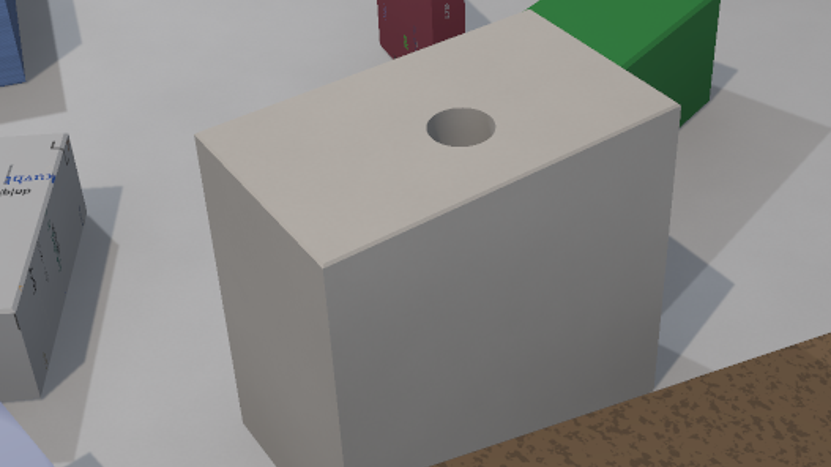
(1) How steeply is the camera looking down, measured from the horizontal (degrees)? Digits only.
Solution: 39
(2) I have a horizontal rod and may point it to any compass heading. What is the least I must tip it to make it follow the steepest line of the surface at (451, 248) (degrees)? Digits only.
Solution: 90
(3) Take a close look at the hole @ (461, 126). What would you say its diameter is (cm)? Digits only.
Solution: 1.3
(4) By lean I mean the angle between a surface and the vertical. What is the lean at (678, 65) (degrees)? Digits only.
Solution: 0
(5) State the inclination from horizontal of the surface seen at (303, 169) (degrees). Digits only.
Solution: 0
